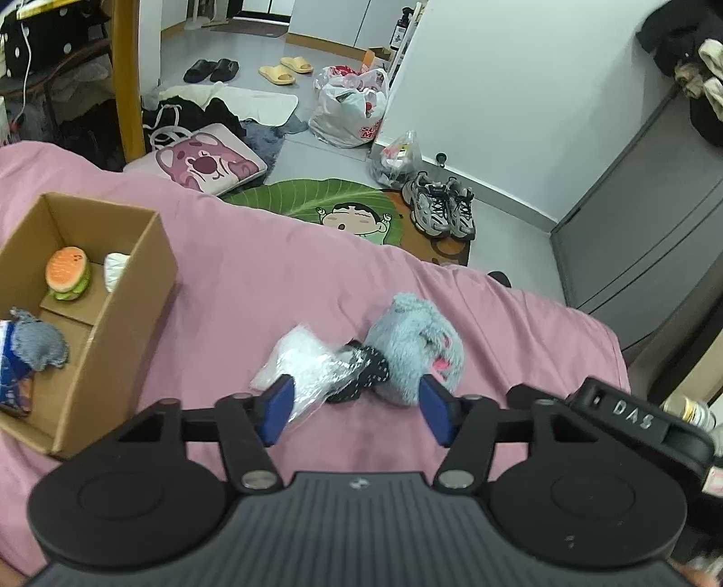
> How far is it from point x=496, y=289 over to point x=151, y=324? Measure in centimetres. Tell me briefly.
Close to 36.9 cm.
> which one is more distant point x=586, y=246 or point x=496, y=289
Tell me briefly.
Looks like point x=586, y=246.
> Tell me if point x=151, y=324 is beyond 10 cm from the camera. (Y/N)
Y
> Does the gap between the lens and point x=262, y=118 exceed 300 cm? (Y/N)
N
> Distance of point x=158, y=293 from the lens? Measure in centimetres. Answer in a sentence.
The camera is 23.9 cm from point x=158, y=293.
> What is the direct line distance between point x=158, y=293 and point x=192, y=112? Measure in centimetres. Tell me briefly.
Close to 100.7 cm.
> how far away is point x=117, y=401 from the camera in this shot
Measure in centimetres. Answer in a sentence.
I'd estimate 18.4 cm.
